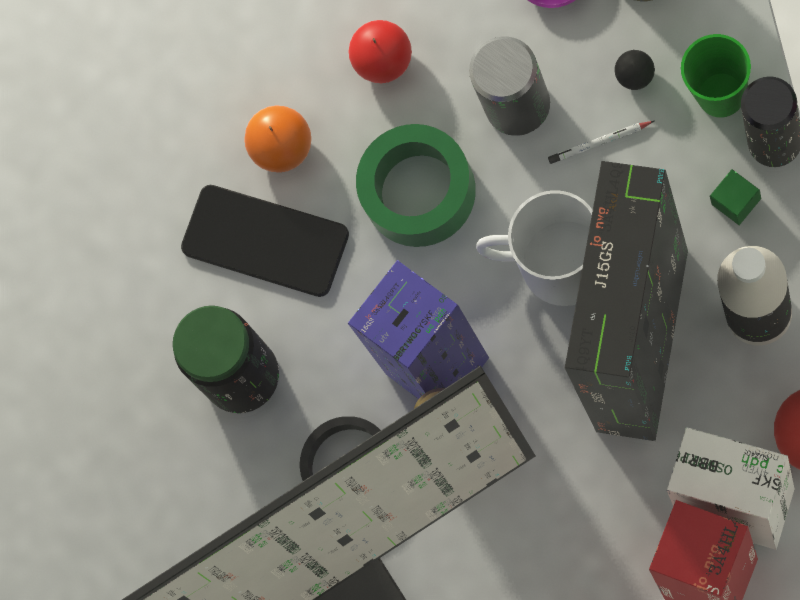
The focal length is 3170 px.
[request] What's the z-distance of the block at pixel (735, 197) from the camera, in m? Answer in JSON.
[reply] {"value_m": 3.07}
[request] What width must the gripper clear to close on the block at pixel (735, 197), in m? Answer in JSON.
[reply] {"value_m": 0.04}
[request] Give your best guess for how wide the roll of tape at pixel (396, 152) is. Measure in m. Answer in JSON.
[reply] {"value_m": 0.11}
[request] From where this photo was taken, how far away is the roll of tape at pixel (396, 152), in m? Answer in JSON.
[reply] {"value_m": 3.14}
